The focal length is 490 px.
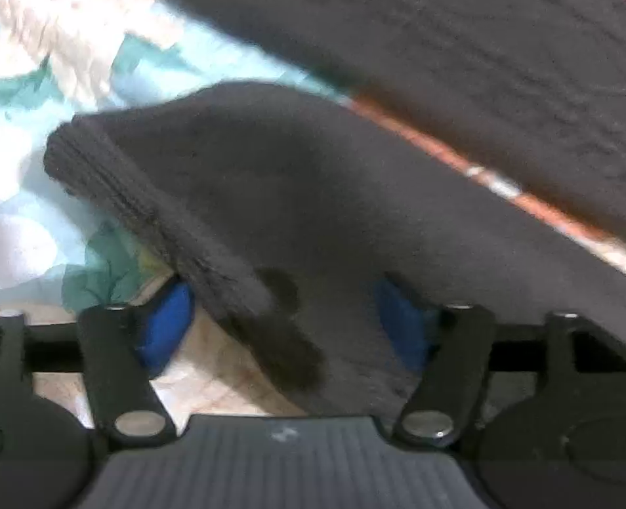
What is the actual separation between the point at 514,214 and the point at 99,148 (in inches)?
7.80

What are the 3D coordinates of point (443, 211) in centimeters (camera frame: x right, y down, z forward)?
(5.9, -1.8, 21.6)

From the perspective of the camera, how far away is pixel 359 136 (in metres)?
0.224

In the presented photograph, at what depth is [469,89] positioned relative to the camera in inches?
11.43

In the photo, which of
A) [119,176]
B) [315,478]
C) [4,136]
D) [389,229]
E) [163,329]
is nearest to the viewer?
[315,478]

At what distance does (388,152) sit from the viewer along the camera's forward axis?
0.226 m

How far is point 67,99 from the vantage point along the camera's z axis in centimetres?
25.4

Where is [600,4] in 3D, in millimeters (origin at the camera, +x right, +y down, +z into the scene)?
(283, -224, 367)

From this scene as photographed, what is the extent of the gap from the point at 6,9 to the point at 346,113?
0.845 ft

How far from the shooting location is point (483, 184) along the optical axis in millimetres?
243

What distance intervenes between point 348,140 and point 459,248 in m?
0.070

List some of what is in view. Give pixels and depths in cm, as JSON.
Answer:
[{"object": "dark knit sweater", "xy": [439, 24], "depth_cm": 31.5}]

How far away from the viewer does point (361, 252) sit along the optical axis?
0.671ft

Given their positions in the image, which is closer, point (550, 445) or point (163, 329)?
point (550, 445)

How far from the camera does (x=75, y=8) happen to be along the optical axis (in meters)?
0.265

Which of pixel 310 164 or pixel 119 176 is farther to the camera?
pixel 310 164

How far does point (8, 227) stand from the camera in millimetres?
214

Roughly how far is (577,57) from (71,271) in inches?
14.91
